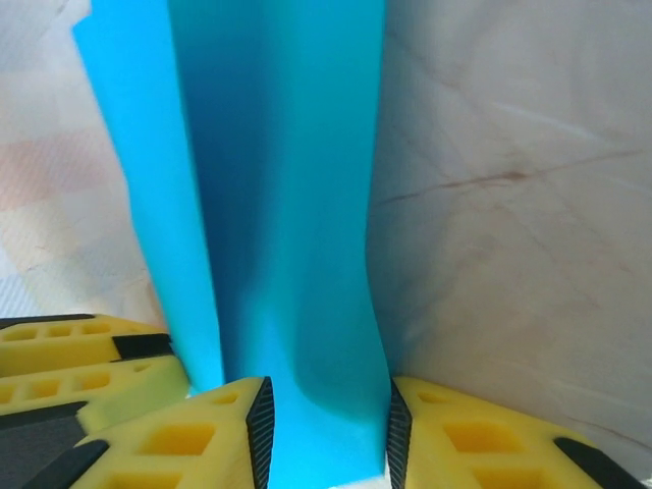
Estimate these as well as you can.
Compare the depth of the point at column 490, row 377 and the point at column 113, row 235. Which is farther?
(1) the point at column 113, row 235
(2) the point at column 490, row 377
(1)
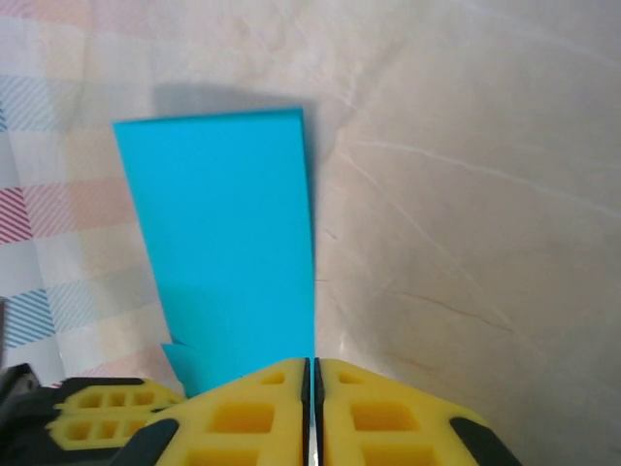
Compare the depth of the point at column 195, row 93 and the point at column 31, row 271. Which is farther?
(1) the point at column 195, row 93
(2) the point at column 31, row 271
(2)
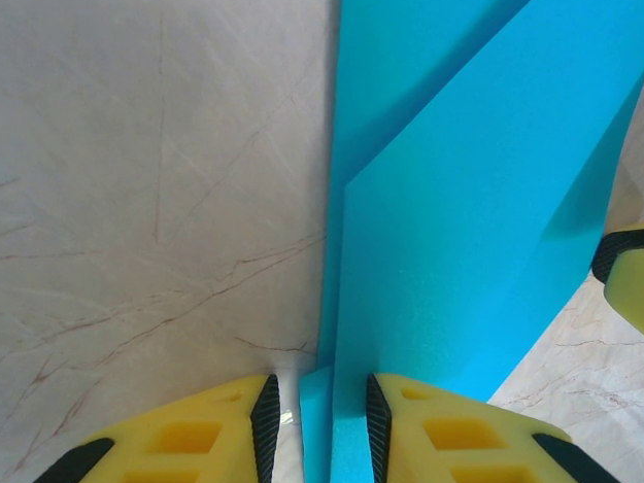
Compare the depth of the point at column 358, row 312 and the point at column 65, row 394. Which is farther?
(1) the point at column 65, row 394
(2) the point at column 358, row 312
(2)
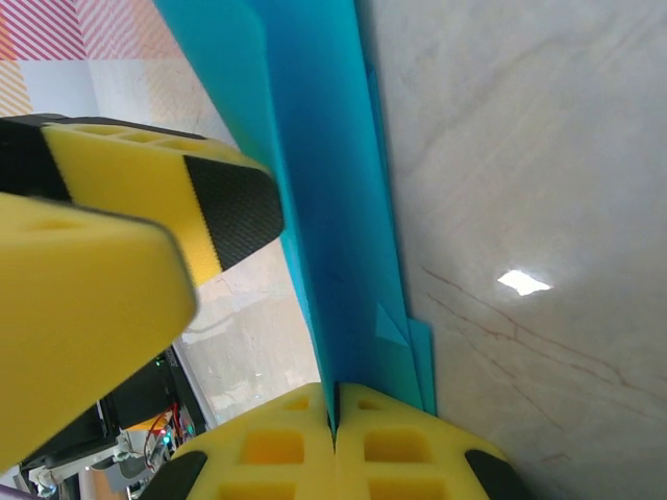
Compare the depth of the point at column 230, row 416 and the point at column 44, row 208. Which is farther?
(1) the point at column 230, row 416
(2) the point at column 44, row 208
(1)
